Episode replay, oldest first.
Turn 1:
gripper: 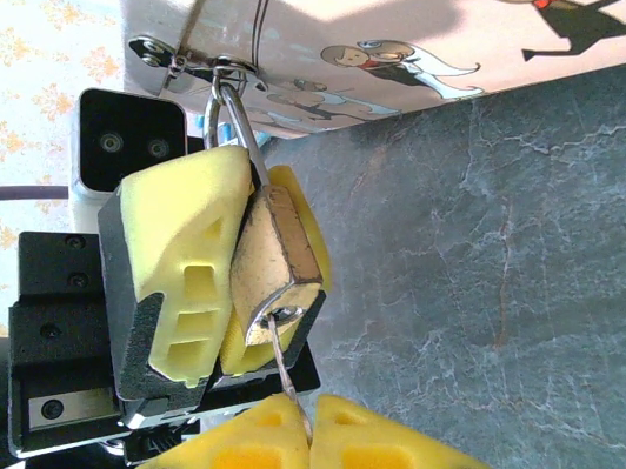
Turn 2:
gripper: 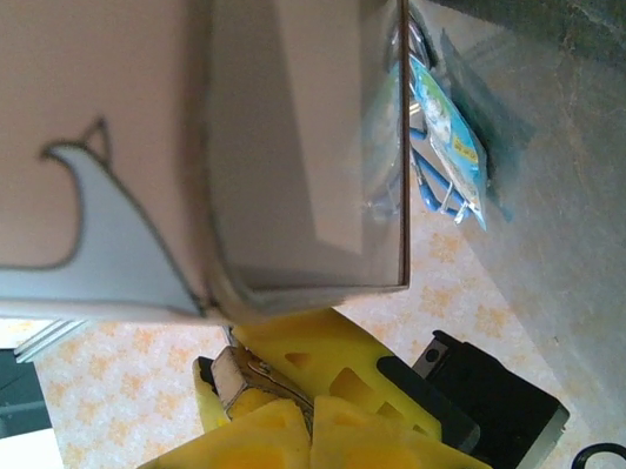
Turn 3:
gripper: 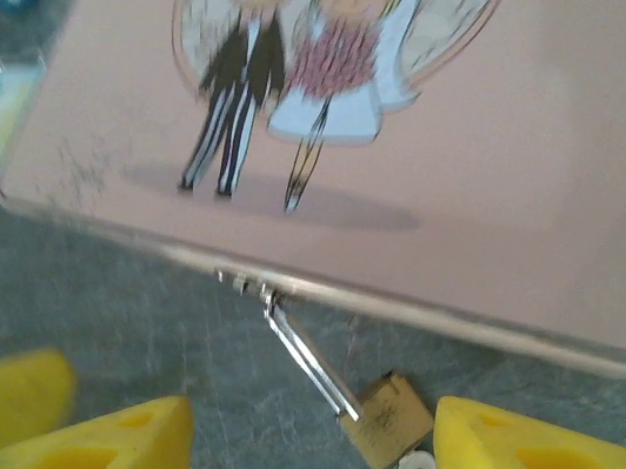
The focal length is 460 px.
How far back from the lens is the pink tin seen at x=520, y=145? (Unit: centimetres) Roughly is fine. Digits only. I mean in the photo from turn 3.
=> 11
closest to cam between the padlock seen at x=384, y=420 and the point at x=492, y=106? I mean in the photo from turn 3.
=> point at x=492, y=106
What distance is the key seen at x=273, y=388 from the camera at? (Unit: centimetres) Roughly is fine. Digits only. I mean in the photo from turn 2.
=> 11
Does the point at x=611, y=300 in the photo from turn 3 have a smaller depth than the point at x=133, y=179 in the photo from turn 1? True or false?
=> True
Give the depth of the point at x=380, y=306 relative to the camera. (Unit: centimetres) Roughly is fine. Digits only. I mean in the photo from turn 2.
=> 81
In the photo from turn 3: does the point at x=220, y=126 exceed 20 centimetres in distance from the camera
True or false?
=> False
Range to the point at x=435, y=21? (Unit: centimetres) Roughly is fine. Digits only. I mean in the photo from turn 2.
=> 26
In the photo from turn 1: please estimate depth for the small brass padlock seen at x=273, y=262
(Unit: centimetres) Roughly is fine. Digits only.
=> 10
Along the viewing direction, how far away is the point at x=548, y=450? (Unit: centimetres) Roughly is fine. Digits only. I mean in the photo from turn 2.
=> 13
